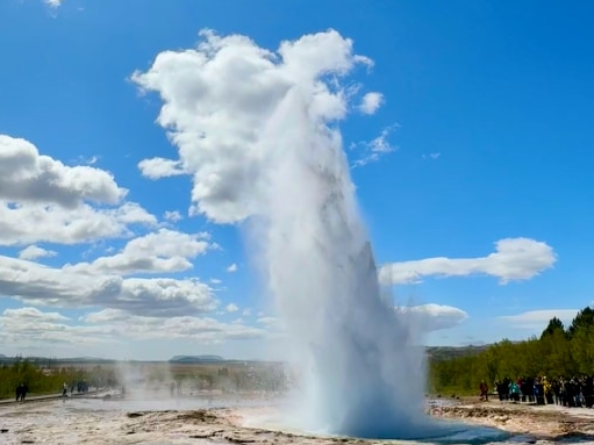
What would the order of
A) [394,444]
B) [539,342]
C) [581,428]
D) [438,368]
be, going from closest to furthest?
[394,444], [581,428], [539,342], [438,368]

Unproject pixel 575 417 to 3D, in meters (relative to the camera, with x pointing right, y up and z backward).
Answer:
(12.40, -8.69, -25.13)

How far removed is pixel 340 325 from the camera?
78.2 ft

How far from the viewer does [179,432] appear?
21599mm

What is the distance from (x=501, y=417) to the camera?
27283mm

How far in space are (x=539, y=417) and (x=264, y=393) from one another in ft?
148

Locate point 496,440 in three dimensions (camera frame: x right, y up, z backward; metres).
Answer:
(6.82, -7.46, -19.32)

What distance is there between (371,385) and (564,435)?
7.16 meters

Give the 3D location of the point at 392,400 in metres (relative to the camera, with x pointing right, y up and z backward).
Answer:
(3.88, -7.25, -23.14)

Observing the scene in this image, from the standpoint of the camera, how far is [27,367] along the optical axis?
65.7 meters

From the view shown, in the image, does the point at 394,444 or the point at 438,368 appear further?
the point at 438,368

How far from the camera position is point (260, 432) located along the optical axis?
68.1ft

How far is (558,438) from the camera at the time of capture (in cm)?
1901

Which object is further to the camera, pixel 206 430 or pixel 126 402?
pixel 126 402

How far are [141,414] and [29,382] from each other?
41067 mm

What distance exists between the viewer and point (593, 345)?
169ft

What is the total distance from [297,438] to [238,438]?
1.94m

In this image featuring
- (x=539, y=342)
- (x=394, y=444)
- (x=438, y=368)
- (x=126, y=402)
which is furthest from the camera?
(x=438, y=368)

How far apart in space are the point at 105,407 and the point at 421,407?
2503cm

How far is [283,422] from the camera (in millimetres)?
24968

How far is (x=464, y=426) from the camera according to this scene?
954 inches

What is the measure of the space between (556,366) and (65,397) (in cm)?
4709
